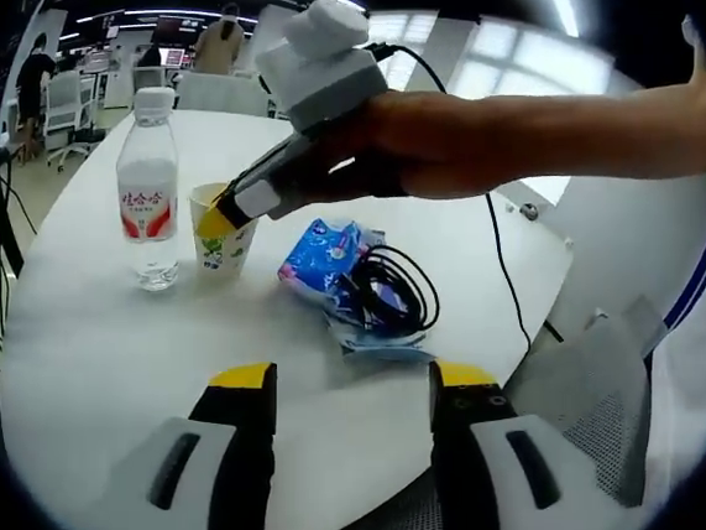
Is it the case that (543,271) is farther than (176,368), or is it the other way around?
(543,271)

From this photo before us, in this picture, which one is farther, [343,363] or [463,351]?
[463,351]

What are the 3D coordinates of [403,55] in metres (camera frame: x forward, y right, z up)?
(2.805, 0.732, 2.993)

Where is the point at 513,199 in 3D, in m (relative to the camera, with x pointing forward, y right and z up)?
(2.209, 1.619, 0.633)

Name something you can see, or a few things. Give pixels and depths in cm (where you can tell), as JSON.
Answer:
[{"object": "cup", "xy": [225, 260], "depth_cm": 22.8}, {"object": "blue packet", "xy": [322, 258], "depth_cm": 28.9}, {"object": "water bottle", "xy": [147, 191]}]

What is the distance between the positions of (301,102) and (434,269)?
0.351 metres

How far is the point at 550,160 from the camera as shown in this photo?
0.106 metres

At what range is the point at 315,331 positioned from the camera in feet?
0.795

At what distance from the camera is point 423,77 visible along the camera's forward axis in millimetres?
2618

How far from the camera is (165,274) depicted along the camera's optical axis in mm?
194

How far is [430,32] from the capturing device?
2.332 metres

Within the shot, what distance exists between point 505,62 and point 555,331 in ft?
9.428

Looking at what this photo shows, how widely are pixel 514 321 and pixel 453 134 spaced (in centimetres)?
38.7

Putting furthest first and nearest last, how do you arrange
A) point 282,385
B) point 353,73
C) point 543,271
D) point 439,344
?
point 543,271 > point 439,344 > point 282,385 > point 353,73

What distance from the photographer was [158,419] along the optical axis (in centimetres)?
12.0

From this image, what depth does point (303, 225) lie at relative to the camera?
380 mm

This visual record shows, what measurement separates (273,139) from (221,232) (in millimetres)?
656

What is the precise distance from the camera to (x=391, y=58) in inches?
117.30
